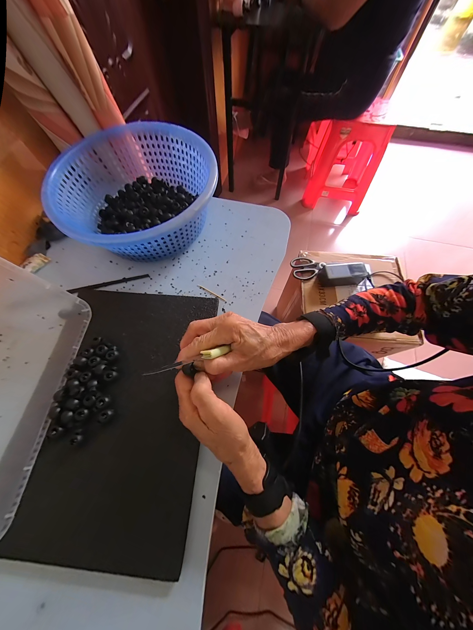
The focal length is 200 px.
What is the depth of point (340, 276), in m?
0.601
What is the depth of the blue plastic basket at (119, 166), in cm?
37.4
